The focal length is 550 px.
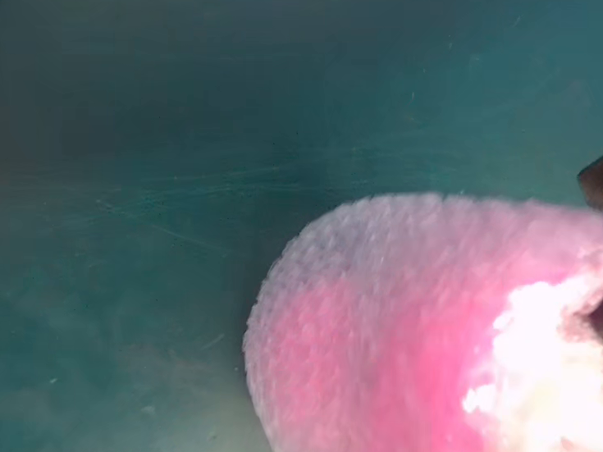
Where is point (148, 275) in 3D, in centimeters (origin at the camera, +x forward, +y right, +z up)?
(24.2, -6.0, -1.8)

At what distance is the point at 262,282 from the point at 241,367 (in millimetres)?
34

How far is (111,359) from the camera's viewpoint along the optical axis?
238 mm

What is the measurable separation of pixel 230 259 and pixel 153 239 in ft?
0.106

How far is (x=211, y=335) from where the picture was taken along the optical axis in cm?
24.8

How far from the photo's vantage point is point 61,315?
233mm

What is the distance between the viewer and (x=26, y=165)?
23.1 centimetres

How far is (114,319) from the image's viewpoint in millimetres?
238

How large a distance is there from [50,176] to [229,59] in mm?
84

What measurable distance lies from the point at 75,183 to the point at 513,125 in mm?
218

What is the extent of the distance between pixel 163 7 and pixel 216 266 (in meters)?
0.107

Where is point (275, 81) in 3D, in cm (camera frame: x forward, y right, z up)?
(25.8, -1.1, 6.3)

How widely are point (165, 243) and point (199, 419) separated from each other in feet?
0.228

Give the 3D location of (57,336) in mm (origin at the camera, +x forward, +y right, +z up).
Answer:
(233, -90, -38)

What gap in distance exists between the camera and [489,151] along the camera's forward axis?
11.39 inches

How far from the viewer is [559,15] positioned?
306 mm

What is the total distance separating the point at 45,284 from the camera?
23.2cm

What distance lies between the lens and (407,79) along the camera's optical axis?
0.908 feet
